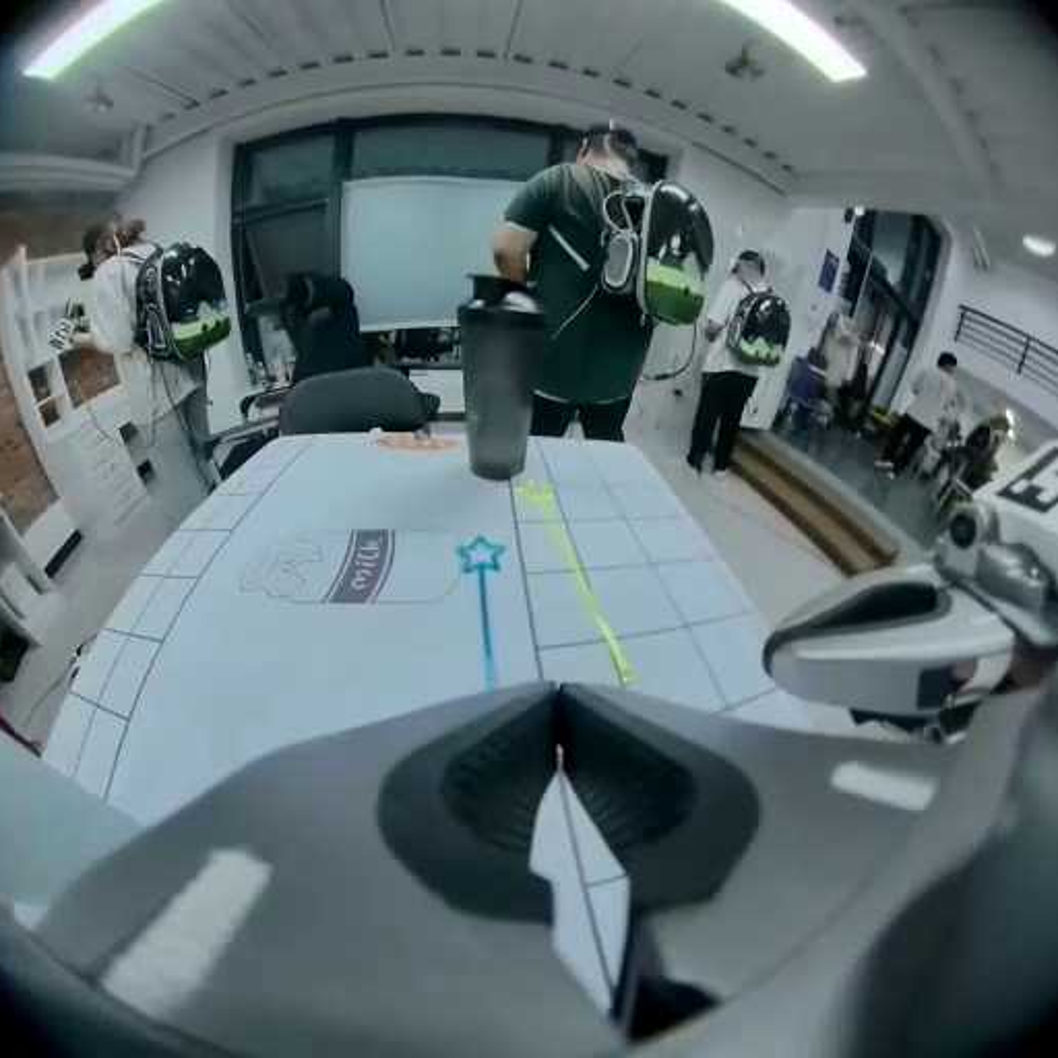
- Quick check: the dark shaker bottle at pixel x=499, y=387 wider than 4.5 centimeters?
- yes
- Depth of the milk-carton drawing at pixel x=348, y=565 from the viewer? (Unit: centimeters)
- about 23.3 centimeters
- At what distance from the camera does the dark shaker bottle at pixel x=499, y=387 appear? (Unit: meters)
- about 0.297 meters
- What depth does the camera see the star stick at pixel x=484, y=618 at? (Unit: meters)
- about 0.214 meters
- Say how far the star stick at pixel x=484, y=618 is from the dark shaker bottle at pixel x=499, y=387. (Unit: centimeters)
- about 22.3 centimeters
